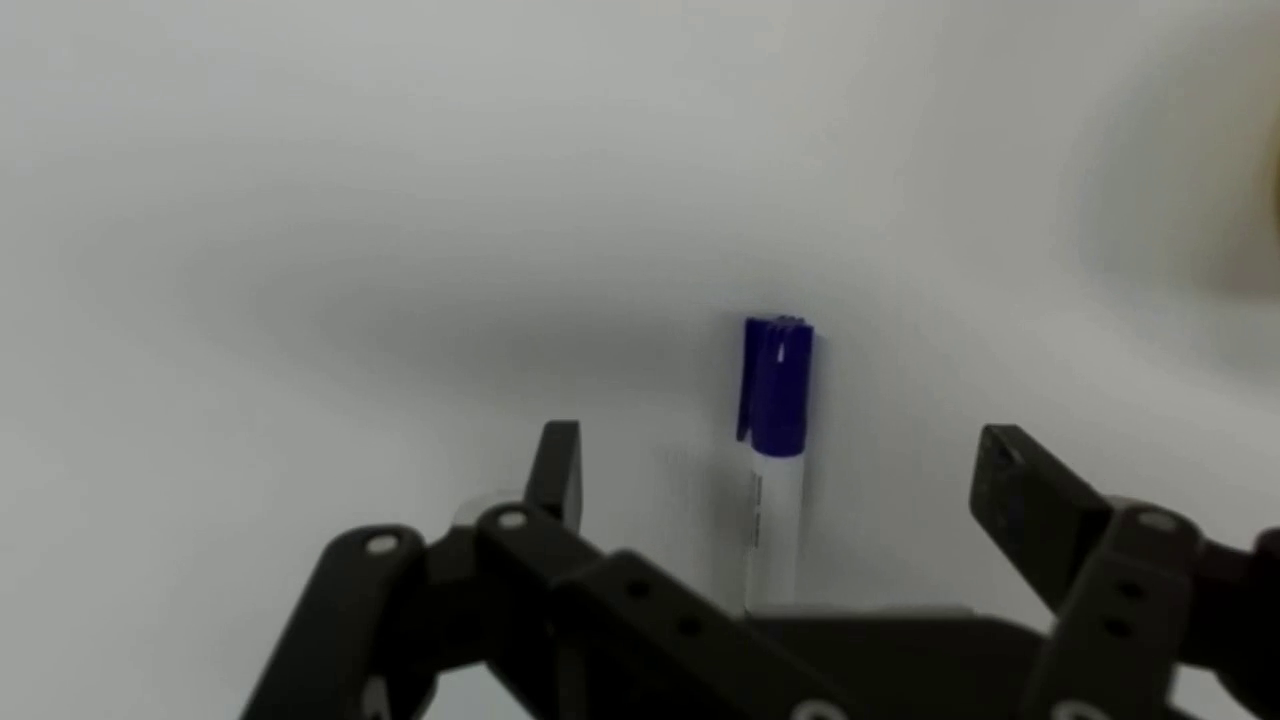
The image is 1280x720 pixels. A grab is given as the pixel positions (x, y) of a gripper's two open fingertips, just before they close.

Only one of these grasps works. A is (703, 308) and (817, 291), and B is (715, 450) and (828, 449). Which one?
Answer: B

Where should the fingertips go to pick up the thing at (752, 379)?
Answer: [[722, 467], [829, 458]]

